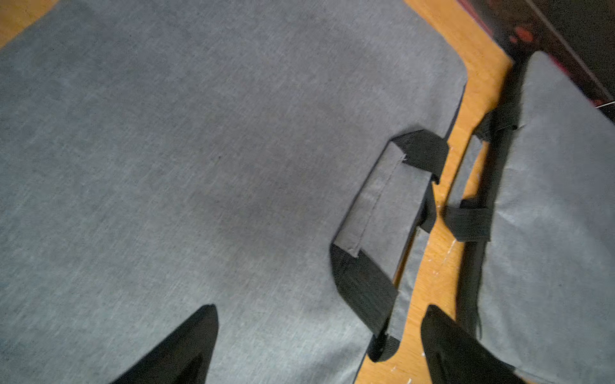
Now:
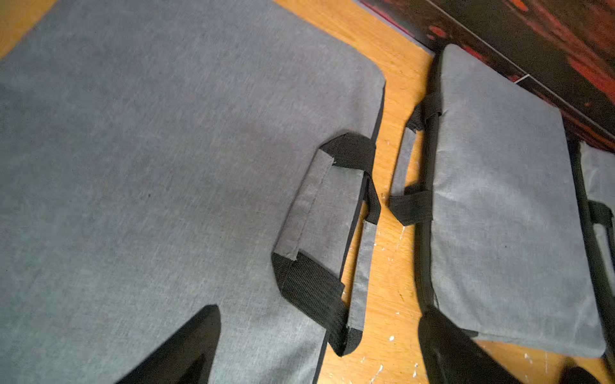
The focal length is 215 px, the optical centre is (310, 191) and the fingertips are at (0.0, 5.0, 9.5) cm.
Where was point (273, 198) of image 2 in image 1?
[340, 185]
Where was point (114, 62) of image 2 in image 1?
[200, 3]
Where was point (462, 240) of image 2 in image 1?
[515, 268]
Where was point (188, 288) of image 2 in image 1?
[246, 264]
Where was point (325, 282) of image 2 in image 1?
[381, 286]
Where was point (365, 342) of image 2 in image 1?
[399, 352]
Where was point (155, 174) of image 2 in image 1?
[228, 135]
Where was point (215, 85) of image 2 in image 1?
[297, 49]
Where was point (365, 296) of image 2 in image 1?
[407, 306]
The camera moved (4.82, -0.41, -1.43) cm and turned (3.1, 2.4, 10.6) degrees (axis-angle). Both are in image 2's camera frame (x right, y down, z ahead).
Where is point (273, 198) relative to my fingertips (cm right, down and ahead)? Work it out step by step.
Same point in image 1: (340, 185)
Lens distortion: small
Corrected for the turn = (340, 185) rotated by (-3.1, -2.4, -10.6) degrees = (330, 192)
Parallax in x = 330 - 273 = 57 px
Pixels from centre = 330 - 310 = 20 px
Depth = (focal length × move right - pixels from centre × move ahead) / parallax = (215 × 4.82 - 20 × (-1.43)) / 57 = (1036.3 - (-28.6)) / 57 = 1064.9 / 57 = 18.7 cm
Right of the camera = (x - centre x) × depth / focal length = (273 - 310) × 18.7 / 215 = -3.2 cm
Down from the camera = (y - centre y) × depth / focal length = (198 - 191) × 18.7 / 215 = 0.6 cm
Offset = (right, down, depth) - fingertips = (-3.2, 0.6, 18.7) - (0.0, 5.0, 9.5) = (-3.2, -4.4, 9.2) cm
If I closed now, would that point be between the fingertips? no
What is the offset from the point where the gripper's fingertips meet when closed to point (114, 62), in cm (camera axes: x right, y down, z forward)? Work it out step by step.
Same point in image 1: (200, 3)
Lens distortion: small
Corrected for the turn = (200, 3) rotated by (-3.1, -2.4, -10.6) degrees = (162, 42)
Parallax in x = 162 - 114 = 48 px
Pixels from centre = 162 - 310 = -148 px
Depth = (focal length × move right - pixels from centre × move ahead) / parallax = (215 × 4.82 - (-148) × (-1.43)) / 48 = (1036.3 - 211.64) / 48 = 824.66 / 48 = 17.2 cm
Right of the camera ≈ -15.7 cm
Down from the camera ≈ -9.7 cm
Offset = (right, down, depth) - fingertips = (-15.7, -9.7, 17.2) - (0.0, 5.0, 9.5) = (-15.7, -14.7, 7.7) cm
If I closed now, would that point be between the fingertips? no
